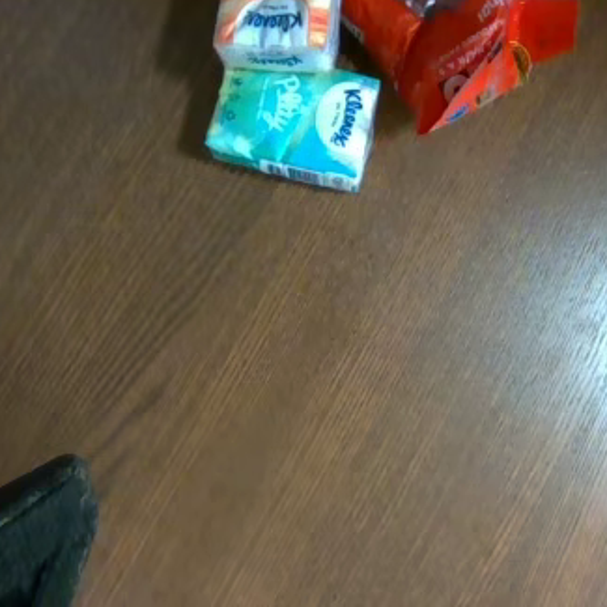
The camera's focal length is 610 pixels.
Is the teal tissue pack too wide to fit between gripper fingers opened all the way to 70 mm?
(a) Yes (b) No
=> b
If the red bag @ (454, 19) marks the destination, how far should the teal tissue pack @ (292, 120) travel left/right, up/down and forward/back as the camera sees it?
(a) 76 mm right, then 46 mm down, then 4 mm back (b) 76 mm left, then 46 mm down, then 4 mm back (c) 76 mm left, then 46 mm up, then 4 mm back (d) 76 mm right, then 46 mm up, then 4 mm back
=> d
